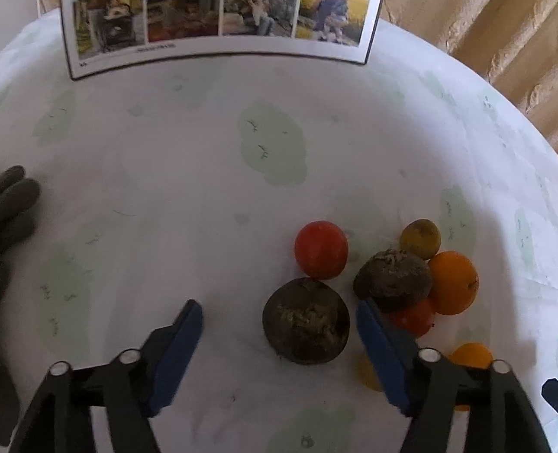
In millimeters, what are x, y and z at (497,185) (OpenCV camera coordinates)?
(229, -45, 207)

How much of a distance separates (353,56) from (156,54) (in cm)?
18.8

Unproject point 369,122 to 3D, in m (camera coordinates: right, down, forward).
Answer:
(0.073, -0.085, 0.195)

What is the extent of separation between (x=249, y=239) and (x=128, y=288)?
71mm

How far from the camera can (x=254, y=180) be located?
0.156 meters

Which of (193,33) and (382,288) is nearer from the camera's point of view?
(382,288)

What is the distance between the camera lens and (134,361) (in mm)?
67

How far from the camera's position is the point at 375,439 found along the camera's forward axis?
0.109 m

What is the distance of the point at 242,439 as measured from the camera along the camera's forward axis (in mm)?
101

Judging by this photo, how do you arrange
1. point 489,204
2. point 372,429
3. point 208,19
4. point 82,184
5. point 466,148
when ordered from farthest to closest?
point 466,148
point 489,204
point 208,19
point 82,184
point 372,429

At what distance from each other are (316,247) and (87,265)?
12.4 cm

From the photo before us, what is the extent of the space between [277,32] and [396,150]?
5.78 inches

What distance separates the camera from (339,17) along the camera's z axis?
186 mm

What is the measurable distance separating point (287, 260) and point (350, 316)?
0.151 ft

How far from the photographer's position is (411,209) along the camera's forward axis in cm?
16.9

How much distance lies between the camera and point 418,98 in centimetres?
22.7

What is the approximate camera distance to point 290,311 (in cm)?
11.2

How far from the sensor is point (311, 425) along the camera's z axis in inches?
4.30

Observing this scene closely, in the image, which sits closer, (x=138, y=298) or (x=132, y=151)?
(x=138, y=298)

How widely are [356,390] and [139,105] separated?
236mm

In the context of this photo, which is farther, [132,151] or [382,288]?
[132,151]

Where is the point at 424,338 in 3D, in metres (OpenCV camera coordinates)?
(0.091, 0.069, 0.137)

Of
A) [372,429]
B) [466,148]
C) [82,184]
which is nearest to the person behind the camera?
[372,429]
